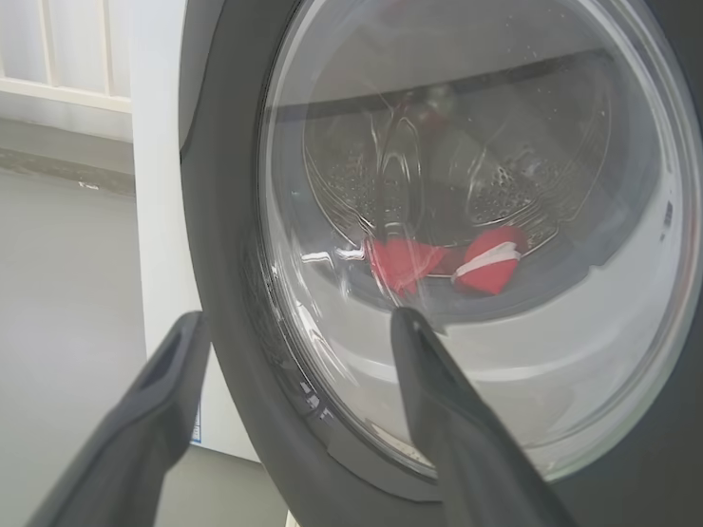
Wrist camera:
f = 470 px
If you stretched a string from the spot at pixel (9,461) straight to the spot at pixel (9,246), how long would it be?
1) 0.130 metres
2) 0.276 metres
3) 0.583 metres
3)

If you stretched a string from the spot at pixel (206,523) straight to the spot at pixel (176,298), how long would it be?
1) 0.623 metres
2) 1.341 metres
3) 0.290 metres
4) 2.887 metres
3)

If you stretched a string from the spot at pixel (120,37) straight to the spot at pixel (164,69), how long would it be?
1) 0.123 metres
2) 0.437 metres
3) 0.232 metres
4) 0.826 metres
4)

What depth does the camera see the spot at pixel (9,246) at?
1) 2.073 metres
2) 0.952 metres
2)

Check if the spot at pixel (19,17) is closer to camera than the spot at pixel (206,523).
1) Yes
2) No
2)

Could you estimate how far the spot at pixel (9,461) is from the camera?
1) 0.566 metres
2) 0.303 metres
1)

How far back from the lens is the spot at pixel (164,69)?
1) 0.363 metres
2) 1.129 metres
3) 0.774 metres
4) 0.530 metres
1)

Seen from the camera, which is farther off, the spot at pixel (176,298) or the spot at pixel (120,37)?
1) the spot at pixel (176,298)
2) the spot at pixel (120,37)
2)

